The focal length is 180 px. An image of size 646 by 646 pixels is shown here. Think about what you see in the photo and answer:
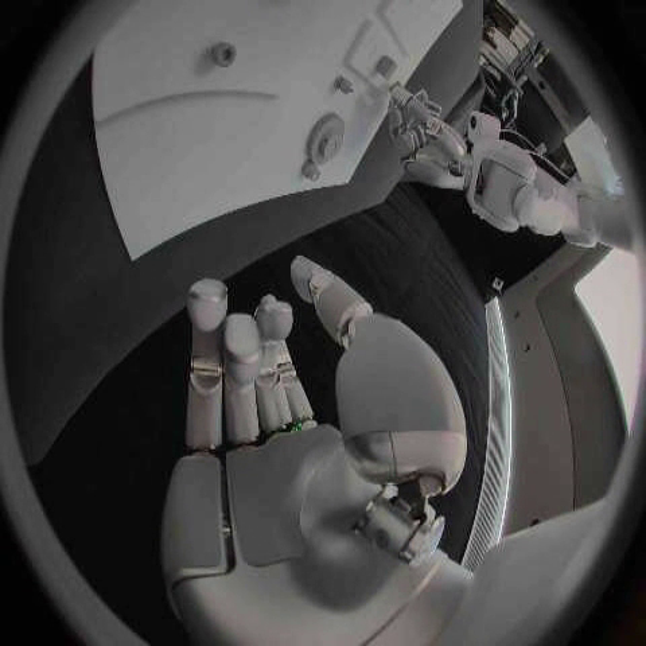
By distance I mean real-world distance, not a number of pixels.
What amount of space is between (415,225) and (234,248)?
126.3 cm

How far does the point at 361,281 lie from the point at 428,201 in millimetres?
1115

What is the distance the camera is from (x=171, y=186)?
0.355 feet

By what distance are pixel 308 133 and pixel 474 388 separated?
1.614 metres

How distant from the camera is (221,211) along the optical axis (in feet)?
0.569

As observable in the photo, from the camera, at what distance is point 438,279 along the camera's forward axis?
3.524 ft

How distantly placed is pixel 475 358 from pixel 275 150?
5.479ft

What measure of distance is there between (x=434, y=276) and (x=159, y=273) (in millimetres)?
1337

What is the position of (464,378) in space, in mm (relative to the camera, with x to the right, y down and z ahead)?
(1052, 324, 1019)

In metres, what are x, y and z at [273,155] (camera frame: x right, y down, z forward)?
(-0.048, -0.148, 0.165)

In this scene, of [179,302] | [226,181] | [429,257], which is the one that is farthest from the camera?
[429,257]

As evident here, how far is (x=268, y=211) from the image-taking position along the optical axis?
0.821ft

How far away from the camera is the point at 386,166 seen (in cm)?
39.3

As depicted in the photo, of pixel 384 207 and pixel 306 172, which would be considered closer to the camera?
pixel 306 172

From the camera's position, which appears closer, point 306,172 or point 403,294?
point 306,172

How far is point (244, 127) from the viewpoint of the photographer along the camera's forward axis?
0.119m

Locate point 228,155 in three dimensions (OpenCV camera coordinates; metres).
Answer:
(-0.083, -0.124, 0.130)

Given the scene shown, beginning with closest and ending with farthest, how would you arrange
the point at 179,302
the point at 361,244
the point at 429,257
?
the point at 179,302
the point at 361,244
the point at 429,257

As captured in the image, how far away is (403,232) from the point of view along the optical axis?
103.5 cm

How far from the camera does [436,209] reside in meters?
1.270

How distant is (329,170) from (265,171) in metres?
0.124

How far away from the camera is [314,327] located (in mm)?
603
